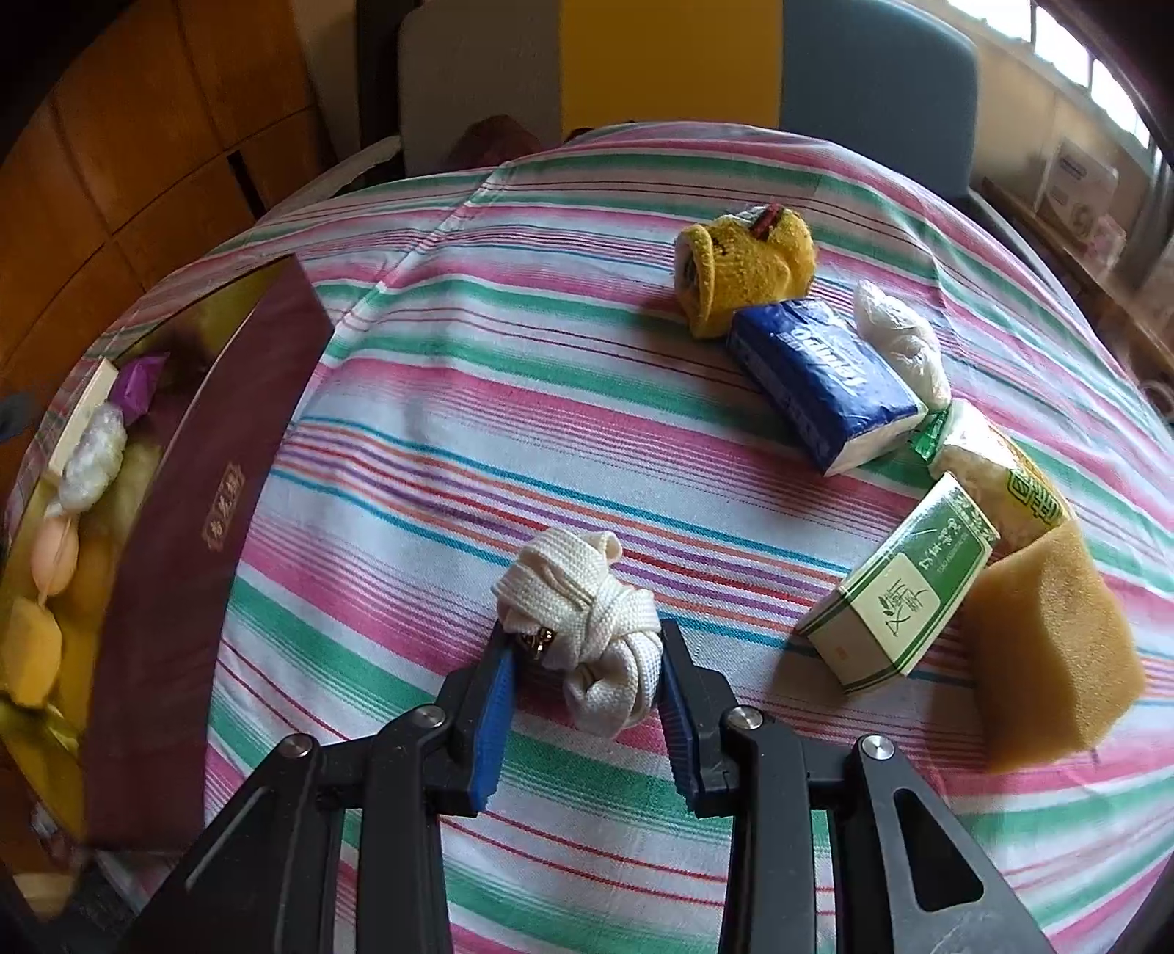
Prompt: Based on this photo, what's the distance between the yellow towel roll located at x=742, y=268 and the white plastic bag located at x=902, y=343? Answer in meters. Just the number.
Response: 0.079

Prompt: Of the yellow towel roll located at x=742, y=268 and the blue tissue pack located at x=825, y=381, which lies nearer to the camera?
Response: blue tissue pack

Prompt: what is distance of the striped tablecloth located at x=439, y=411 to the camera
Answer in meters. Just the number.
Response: 0.175

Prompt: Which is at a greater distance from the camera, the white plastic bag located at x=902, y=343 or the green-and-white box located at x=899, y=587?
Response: white plastic bag

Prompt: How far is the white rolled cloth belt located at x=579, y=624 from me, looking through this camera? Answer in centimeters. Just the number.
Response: 10.5

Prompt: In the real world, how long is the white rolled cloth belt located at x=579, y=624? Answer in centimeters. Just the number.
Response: 5.1

